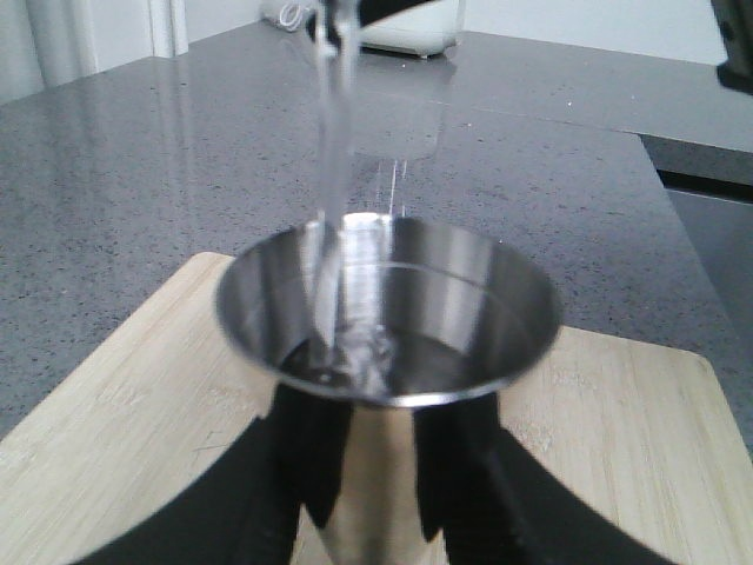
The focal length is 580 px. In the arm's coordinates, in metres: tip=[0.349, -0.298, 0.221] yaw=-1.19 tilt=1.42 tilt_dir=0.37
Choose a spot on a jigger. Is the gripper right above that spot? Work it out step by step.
Jigger: at (464, 311)
Spot straight below the gripper: (375, 423)
Gap right in the picture ≈ 0.013 m
Gap up in the picture ≈ -0.001 m
Picture right, in the arm's axes = (cos(yaw), sin(yaw)) = (cos(-1.19), sin(-1.19)) = (0.372, -0.928)
Picture up, in the arm's axes = (-sin(yaw), cos(yaw)) = (0.928, 0.372)
Move = gap right × picture right + gap up × picture up = 0.013 × (0.372, -0.928) + (-0.001) × (0.928, 0.372) = (0.004, -0.012) m
Target = tip + move = (0.349, -0.298) + (0.004, -0.012) = (0.353, -0.310) m
Length of the move = √(0.004² + (-0.012)²) = 0.013 m
Lined up (within 0.02 m)? 0.013 < 0.02, so yes
